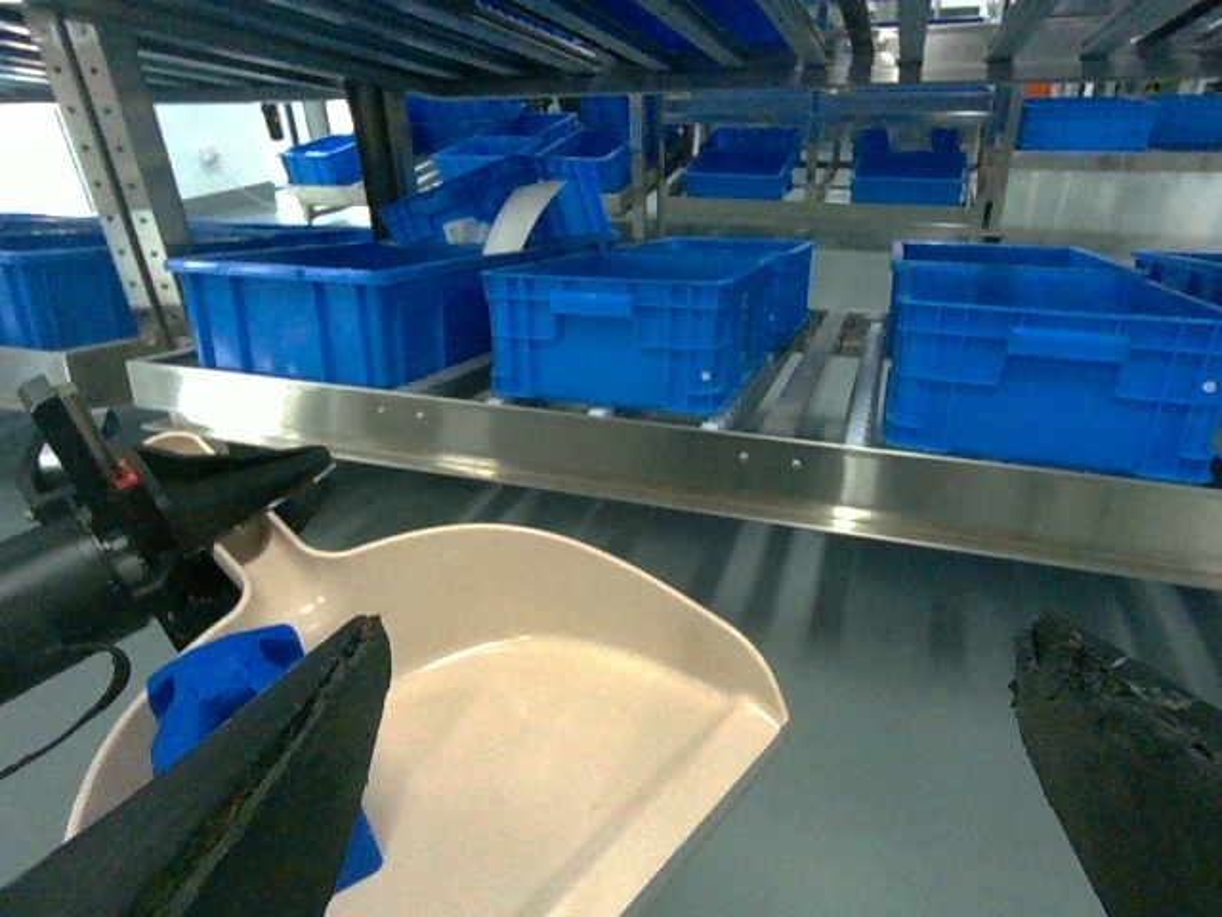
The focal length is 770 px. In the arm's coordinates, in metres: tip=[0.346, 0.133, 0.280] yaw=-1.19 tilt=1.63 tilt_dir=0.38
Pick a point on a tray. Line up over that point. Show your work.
Tray: pixel (575, 690)
Where the gripper would land: below the picture
Offset right in the picture ≈ -0.036 m
Offset up in the picture ≈ 0.166 m
Picture right, in the arm's axes = (cos(yaw), sin(yaw)) = (cos(-1.19), sin(-1.19)) = (0.372, -0.928)
Picture up, in the arm's axes = (-sin(yaw), cos(yaw)) = (0.928, 0.372)
Move = offset right × picture right + offset up × picture up = -0.036 × (0.372, -0.928) + 0.166 × (0.928, 0.372) = (0.141, 0.095) m
Goal = tip + move = (0.346, 0.133) + (0.141, 0.095) = (0.487, 0.228) m
Length of the move = √(0.141² + 0.095²) = 0.170 m
Lined up to begin with (within 0.02 m)? 0.170 ≥ 0.02, so no
